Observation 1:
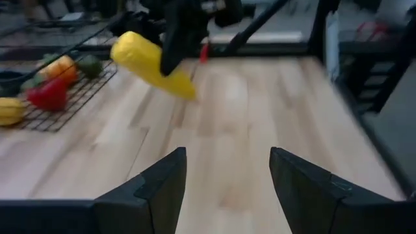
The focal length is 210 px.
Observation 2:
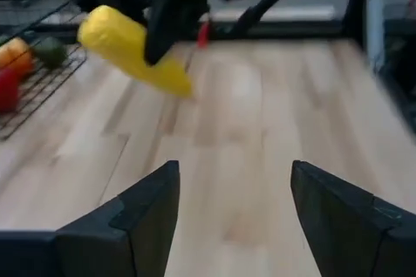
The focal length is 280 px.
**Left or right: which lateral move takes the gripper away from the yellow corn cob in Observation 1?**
Right

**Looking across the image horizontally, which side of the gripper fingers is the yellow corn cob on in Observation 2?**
Left

